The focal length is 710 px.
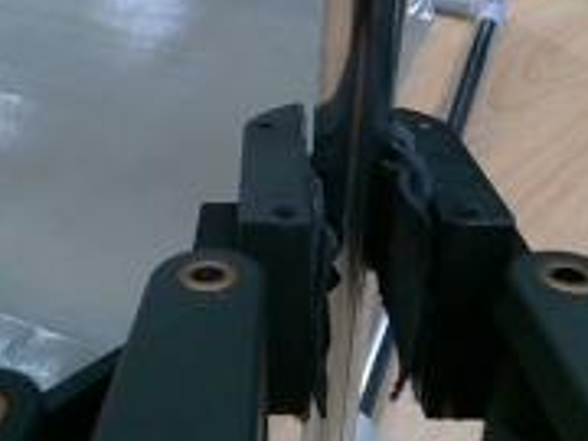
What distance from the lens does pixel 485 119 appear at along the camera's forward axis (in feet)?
0.90

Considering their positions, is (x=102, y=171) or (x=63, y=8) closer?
(x=102, y=171)

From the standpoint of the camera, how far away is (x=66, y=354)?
7.33 inches

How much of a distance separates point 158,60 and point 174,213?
0.323 feet

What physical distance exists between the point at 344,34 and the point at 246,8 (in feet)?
0.88

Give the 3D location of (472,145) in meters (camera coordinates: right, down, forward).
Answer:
(0.065, -0.028, 0.260)

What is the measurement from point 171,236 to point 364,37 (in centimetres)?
14.7

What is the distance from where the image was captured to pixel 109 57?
0.30m

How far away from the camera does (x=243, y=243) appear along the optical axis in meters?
0.08

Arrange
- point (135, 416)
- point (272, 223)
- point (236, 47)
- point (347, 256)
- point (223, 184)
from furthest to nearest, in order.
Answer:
point (236, 47) → point (223, 184) → point (347, 256) → point (272, 223) → point (135, 416)

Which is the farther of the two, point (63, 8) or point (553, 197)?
point (63, 8)

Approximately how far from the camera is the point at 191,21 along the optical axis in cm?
32.6

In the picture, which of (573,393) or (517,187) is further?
(517,187)

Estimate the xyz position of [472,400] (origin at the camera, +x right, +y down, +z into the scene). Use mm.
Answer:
(21, 22, 89)

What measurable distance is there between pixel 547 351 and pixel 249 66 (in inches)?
9.73

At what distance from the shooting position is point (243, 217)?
79 mm

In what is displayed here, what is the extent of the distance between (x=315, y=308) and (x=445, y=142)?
31 mm

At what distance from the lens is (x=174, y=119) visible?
0.27m

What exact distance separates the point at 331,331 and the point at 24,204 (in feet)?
0.50

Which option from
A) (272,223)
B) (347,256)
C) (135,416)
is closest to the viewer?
(135,416)

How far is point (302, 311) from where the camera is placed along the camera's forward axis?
8.2cm

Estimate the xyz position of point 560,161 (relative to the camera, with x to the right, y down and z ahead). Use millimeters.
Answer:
(95, -21, 256)

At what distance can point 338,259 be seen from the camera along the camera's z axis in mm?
100
